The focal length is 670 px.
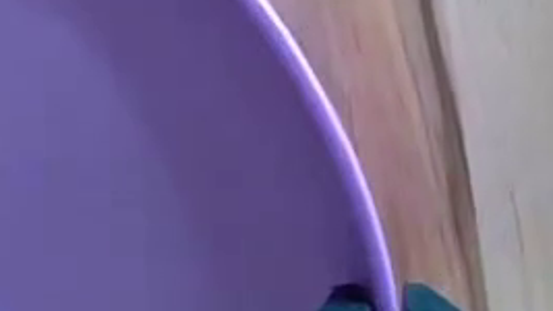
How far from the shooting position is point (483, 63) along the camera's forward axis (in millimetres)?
114

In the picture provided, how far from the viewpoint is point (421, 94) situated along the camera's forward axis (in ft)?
0.39

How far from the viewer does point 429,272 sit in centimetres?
12.3

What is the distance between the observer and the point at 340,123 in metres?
0.12

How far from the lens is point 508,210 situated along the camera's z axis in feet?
0.39

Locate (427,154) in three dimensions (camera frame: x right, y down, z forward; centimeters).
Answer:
(2.7, 0.0, 11.9)

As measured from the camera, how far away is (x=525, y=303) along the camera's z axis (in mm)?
121

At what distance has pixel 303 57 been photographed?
0.12 m

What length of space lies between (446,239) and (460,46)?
0.114 ft

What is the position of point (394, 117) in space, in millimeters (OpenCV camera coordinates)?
(21, -7, 119)

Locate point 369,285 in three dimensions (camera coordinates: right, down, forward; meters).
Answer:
(0.014, 0.020, 0.101)

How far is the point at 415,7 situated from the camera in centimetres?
11.5

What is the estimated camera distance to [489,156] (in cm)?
11.7
